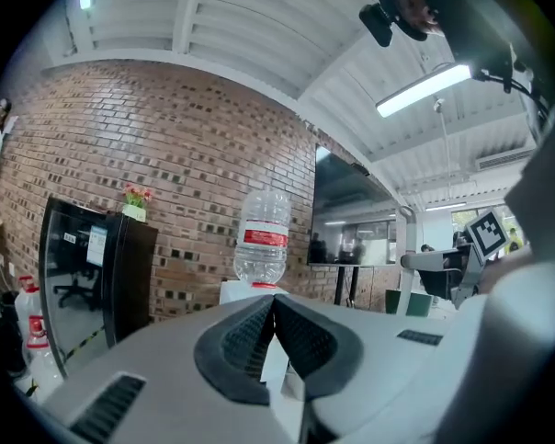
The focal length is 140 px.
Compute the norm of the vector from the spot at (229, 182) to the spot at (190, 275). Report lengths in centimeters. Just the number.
63.6
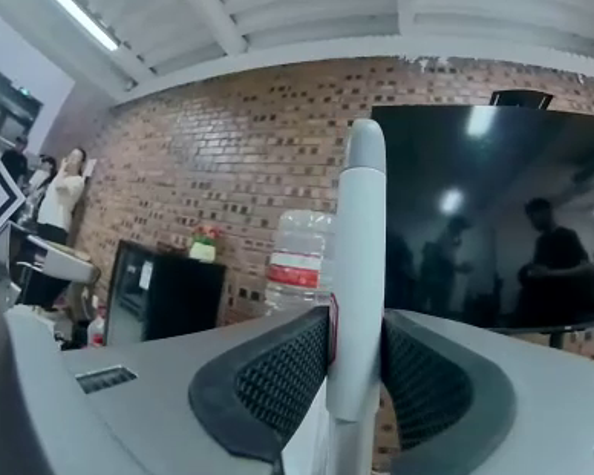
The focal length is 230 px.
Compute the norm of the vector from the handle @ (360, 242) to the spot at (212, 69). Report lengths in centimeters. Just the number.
246.2
